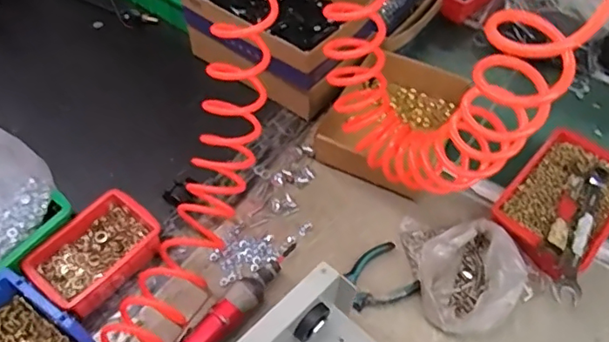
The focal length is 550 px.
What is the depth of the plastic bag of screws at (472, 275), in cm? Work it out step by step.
Opposite edges: (413, 272), (528, 272)
True span: about 14.4 cm
Apparent span = 528 - 413 = 115 px
Distance from the camera = focal length * true span / apparent span = 550 * 14.4 / 115 = 68.9 cm
